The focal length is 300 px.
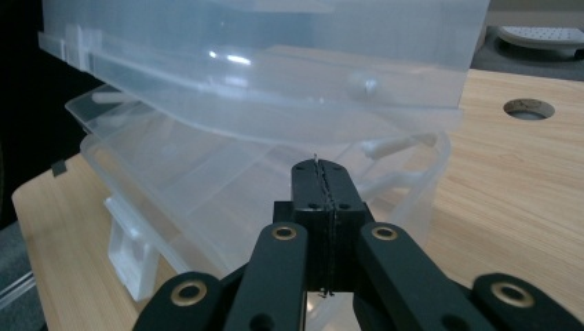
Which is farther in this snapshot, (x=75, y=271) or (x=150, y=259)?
(x=75, y=271)

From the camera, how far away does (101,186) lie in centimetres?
43.4

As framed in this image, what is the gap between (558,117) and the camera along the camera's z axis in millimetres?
339

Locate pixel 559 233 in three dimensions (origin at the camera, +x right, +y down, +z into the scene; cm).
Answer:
(21.6, 5.5, 23.9)

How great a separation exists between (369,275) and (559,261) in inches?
9.64

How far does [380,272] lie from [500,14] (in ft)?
4.929

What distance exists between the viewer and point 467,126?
36.2 centimetres

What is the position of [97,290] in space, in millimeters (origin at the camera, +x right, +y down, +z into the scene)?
(-191, 123, 292)

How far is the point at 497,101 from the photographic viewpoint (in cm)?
38.6

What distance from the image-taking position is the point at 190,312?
53 millimetres

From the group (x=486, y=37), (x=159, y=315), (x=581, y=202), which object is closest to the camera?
(x=159, y=315)

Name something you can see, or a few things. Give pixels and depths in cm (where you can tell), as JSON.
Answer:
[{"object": "clear lid", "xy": [276, 62]}, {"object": "white latch", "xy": [130, 254], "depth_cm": 22.9}]

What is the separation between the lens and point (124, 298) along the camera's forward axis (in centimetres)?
27.8

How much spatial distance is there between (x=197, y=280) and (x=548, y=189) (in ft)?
1.084

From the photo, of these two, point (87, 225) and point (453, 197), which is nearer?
point (453, 197)

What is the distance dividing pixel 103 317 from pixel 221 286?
28.2cm

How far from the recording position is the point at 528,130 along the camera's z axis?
0.335m

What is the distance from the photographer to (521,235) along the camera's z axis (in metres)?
0.245
